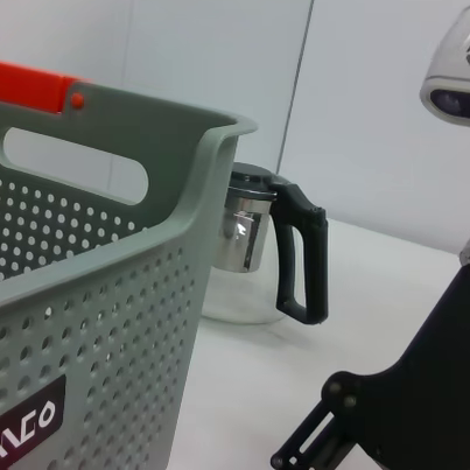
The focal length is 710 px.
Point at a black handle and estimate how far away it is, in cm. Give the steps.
Position in the image: (292, 212)
Opposite edges: (299, 188), (299, 321)
Size in pixels = 321 - 188 = 133 px
True size ≈ 10.6 cm
Distance from the camera = focal length · true size / size in pixels = 710 · 10.6 / 133 = 56.6 cm
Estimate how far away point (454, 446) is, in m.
0.30
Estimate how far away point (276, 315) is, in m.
0.60
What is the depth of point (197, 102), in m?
0.78
